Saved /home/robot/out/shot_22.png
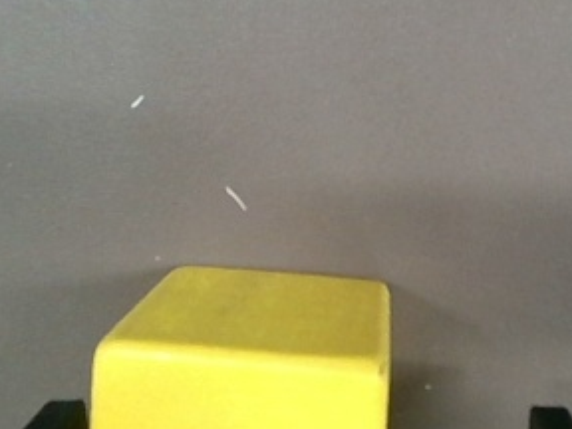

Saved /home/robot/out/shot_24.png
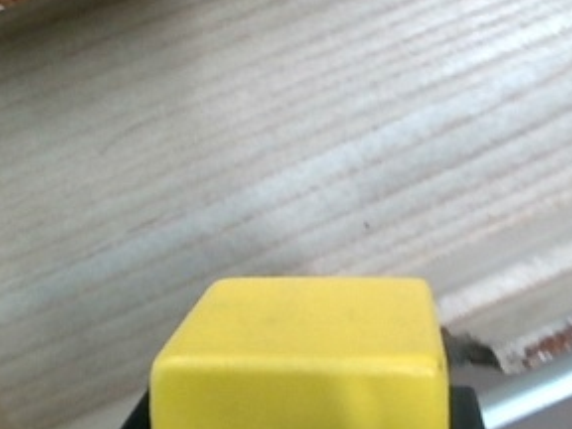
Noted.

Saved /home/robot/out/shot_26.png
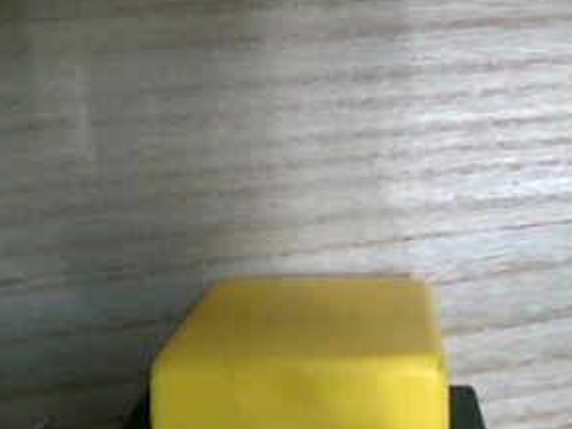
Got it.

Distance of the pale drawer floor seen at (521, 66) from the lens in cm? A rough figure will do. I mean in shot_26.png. approx. 17cm
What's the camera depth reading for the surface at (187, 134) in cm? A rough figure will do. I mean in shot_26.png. approx. 17cm
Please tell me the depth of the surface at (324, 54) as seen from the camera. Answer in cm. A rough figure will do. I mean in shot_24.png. approx. 27cm
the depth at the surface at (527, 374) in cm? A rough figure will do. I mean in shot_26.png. approx. 18cm
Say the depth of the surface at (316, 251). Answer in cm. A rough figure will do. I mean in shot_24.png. approx. 29cm
